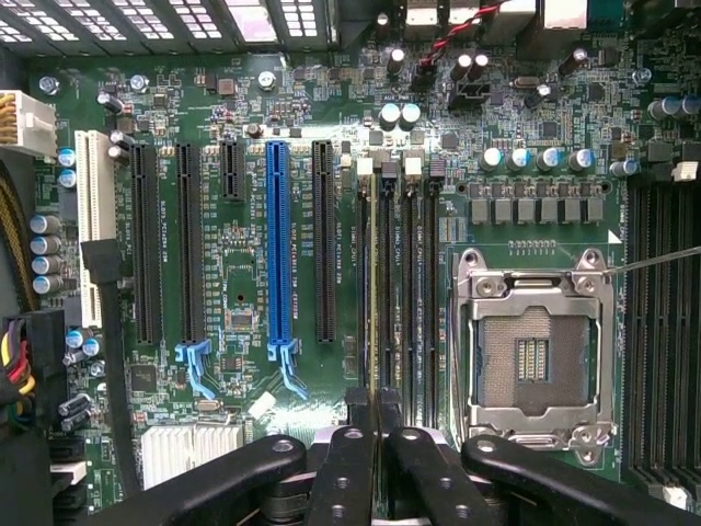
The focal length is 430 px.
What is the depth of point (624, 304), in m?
0.200
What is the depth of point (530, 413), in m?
0.198
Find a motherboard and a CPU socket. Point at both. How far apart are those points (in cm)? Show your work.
Motherboard: at (354, 216), depth: about 19.8 cm
CPU socket: at (531, 333), depth: about 19.8 cm
Offset across the image: about 9.8 cm
Depth offset = 19.8 - 19.8 = 0.0 cm
Straight-line distance = sqrt(offset across the image^2 + depth offset^2) = sqrt(9.8^2 + 0.0^2) = 9.8 cm
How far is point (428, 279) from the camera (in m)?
0.198
